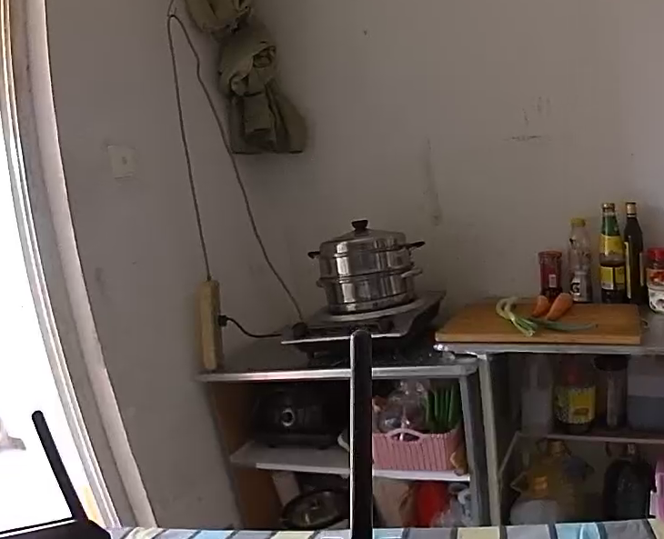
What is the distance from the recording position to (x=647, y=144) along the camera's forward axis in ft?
4.289

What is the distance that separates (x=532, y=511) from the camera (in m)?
1.281

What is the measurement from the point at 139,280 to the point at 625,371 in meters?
1.242

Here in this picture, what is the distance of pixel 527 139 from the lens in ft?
4.802

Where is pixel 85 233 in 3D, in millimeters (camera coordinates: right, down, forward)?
(-560, -108, 1203)

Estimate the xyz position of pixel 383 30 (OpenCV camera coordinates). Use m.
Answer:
(0.144, -0.739, 1.594)

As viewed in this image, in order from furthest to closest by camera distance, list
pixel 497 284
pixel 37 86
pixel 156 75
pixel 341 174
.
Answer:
pixel 341 174 → pixel 497 284 → pixel 156 75 → pixel 37 86

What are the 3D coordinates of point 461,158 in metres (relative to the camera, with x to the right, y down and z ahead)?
(0.359, -0.327, 1.554)

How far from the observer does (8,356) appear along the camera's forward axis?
2803mm

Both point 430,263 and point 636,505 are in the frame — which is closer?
point 636,505

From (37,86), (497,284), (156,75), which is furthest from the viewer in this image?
(497,284)

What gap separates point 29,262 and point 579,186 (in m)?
1.398

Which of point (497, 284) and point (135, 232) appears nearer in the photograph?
point (135, 232)

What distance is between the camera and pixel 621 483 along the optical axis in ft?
4.291

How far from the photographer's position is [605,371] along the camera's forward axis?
1318mm

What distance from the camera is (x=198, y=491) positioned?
139.4 centimetres

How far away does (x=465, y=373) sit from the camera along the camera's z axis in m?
1.116

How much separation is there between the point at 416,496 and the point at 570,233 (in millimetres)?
866

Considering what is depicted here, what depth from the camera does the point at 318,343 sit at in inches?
51.00

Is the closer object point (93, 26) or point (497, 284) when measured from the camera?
point (93, 26)

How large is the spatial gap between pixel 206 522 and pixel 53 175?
0.996 metres

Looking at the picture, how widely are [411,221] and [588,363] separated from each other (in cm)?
64.4

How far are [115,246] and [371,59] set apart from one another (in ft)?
2.998
